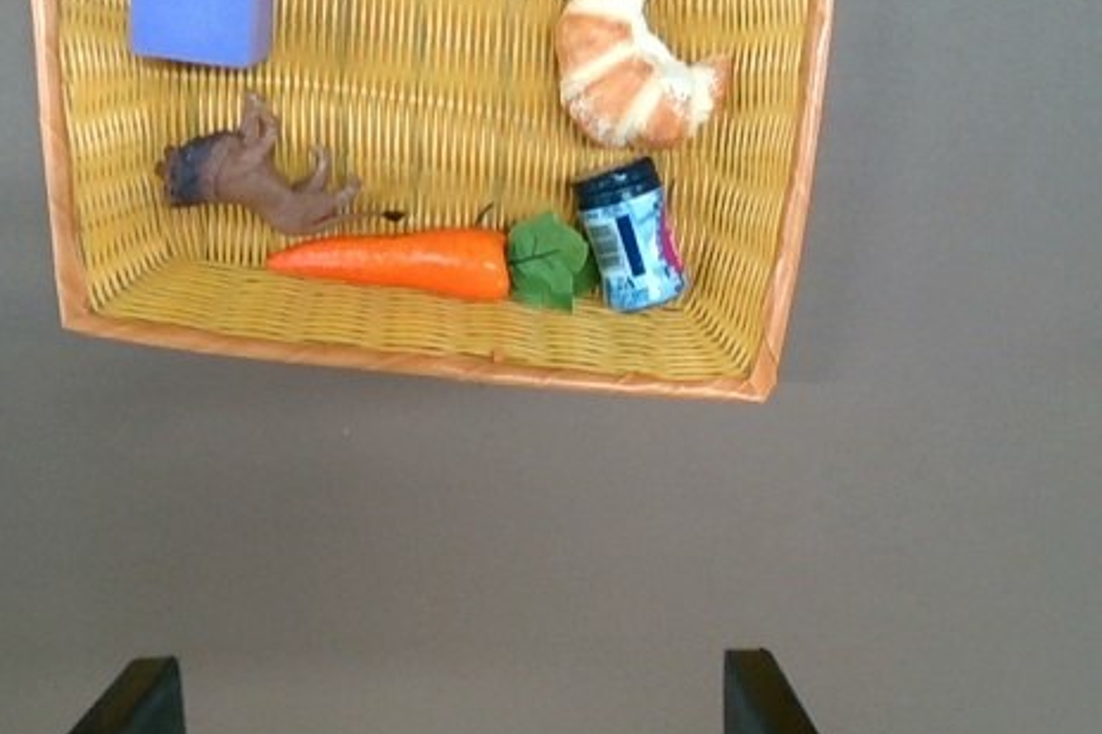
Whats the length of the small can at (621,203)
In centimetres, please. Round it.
Around 8 cm, longest side.
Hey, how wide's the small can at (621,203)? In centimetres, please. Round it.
Looks like 4 cm.
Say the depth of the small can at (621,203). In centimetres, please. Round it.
Its depth is about 50 cm.
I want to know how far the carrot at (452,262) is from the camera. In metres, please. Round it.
Looks like 0.51 m.
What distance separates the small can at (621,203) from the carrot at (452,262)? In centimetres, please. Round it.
My estimate is 10 cm.
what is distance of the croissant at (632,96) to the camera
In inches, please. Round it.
About 19 in.
